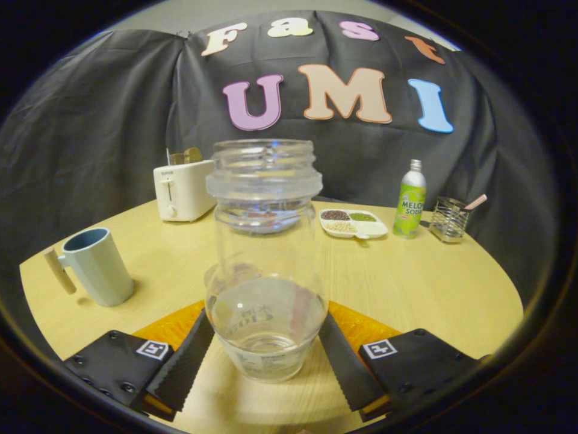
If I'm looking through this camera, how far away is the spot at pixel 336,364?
73 mm

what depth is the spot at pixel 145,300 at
184 mm

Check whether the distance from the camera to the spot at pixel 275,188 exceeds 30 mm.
Yep

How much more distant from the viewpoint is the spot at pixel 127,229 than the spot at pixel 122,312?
270 mm

